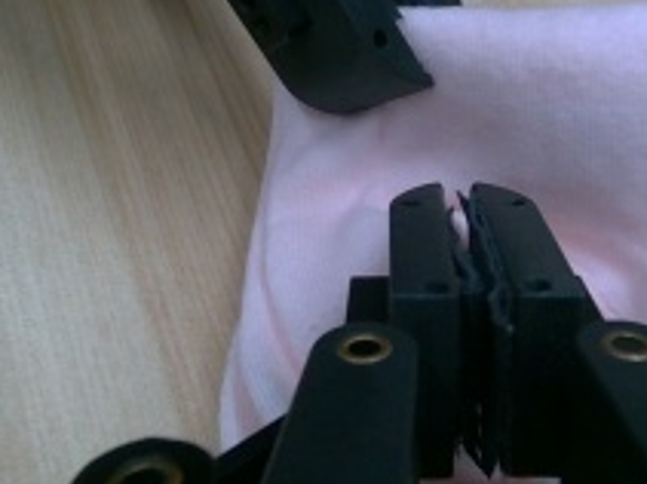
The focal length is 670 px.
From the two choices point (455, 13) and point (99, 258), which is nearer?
point (455, 13)

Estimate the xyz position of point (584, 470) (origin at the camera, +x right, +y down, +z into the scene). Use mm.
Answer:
(26, 23, 65)

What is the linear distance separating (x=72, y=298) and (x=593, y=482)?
0.301 feet

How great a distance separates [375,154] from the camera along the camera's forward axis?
0.102 metres

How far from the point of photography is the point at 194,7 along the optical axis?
0.489 ft

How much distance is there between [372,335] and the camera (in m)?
0.068

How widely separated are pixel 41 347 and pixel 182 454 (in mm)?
69

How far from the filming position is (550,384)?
0.068 m

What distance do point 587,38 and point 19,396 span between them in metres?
0.103

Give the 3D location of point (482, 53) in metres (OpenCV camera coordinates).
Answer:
(0.022, -0.026, 0.088)

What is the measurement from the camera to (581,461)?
0.214 feet

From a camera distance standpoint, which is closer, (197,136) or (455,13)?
(455,13)

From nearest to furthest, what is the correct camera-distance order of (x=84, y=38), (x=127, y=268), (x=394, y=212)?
(x=394, y=212) → (x=127, y=268) → (x=84, y=38)

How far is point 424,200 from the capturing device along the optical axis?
88 millimetres

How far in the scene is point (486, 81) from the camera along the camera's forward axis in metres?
0.089

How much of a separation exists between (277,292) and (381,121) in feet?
0.099

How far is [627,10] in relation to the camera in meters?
0.082

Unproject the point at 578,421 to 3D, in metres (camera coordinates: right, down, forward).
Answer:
(0.025, 0.018, 0.065)

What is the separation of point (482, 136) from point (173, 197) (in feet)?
0.207

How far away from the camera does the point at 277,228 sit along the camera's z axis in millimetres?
103

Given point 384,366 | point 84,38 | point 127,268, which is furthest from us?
point 84,38

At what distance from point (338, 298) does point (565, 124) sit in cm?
4.1
